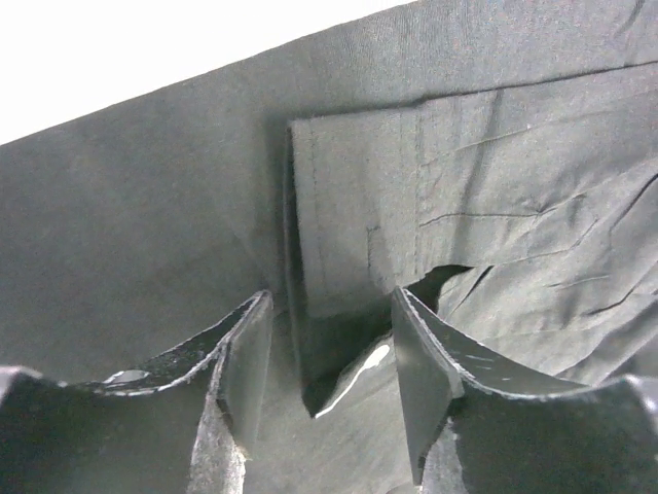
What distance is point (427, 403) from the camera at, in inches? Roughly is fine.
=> about 4in
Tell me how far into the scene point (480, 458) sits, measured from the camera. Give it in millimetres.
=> about 62mm
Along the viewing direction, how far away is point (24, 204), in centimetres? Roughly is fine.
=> about 10cm
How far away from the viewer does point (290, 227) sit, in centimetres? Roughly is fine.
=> about 14cm
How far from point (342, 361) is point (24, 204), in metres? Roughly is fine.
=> about 0.13m
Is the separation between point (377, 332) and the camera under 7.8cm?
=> no
